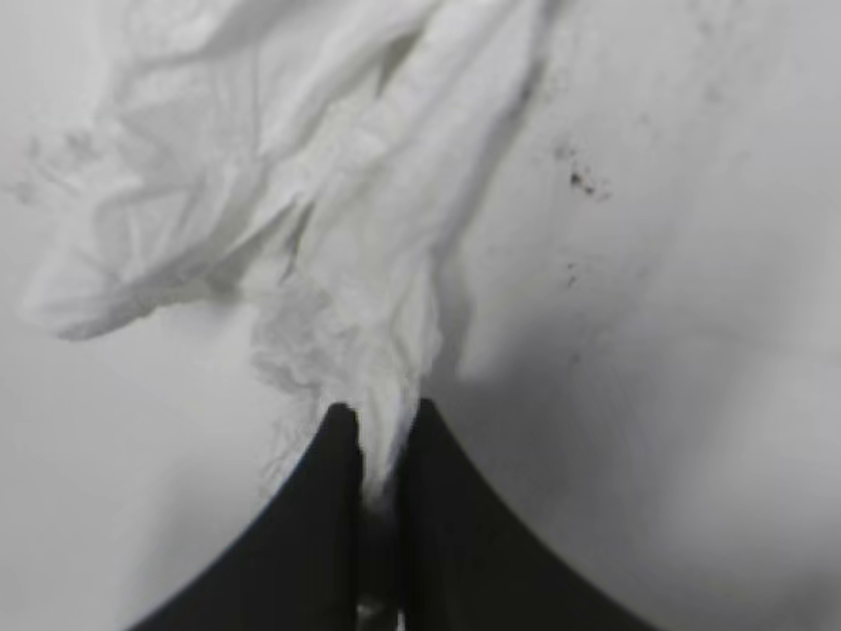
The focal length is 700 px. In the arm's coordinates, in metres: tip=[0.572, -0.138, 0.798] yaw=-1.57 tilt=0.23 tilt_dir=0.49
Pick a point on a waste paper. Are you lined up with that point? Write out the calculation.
Waste paper: pixel (301, 198)
Where the gripper would land: (386, 442)
Offset right in the image ~ -0.014 m
Offset up in the image ~ 0.045 m
Image right, in the arm's axes = (cos(yaw), sin(yaw)) = (cos(-1.57), sin(-1.57)) = (0.001, -1.000)
Image up, in the arm's axes = (-sin(yaw), cos(yaw)) = (1.000, 0.001)
Move = offset right * image right + offset up * image up = -0.014 * (0.001, -1.000) + 0.045 * (1.000, 0.001) = (0.045, 0.014) m
Target = tip + move = (0.572, -0.138) + (0.045, 0.014) = (0.617, -0.124) m
Length of the move = sqrt(0.045**2 + 0.014**2) = 0.047 m
Lined up (within 0.02 m)? 0.047 >= 0.02, so no
